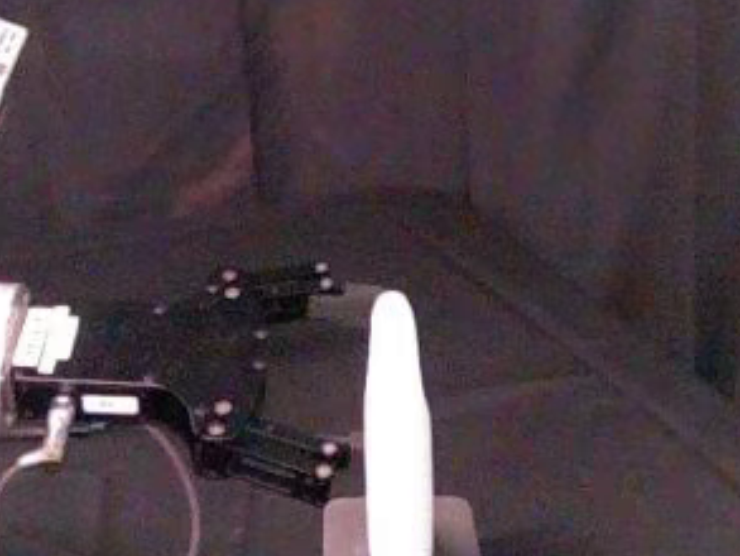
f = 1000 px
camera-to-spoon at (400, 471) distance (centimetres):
14.6
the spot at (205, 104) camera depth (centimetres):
82.0
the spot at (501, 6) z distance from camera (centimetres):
82.1
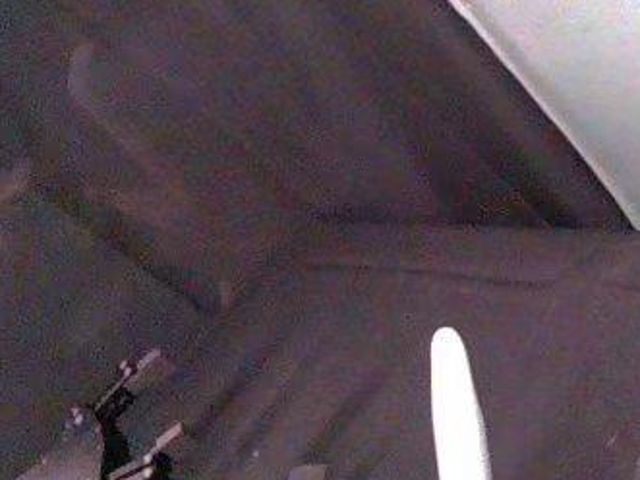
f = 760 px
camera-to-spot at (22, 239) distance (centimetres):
91.8
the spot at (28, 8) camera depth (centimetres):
86.9
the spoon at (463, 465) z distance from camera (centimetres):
15.5
